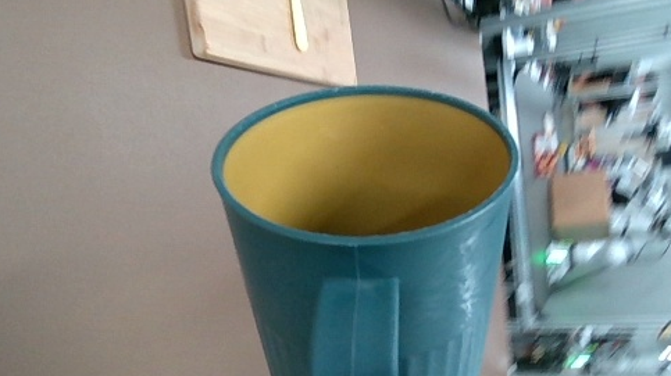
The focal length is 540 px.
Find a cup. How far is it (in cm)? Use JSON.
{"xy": [366, 193], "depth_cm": 18.6}
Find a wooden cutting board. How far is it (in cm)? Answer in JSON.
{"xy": [236, 2], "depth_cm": 55.3}
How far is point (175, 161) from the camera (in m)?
0.479
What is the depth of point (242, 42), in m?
0.555
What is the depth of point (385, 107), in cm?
17.3
